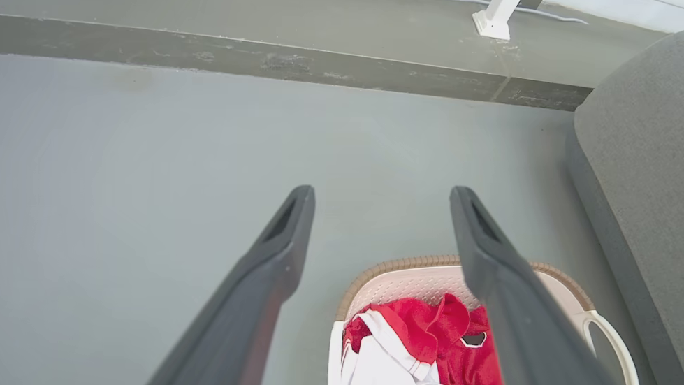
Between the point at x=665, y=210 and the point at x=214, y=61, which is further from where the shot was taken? the point at x=214, y=61
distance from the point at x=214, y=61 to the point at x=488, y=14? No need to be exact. 0.55 metres
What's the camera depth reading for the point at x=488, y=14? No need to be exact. 0.68 metres
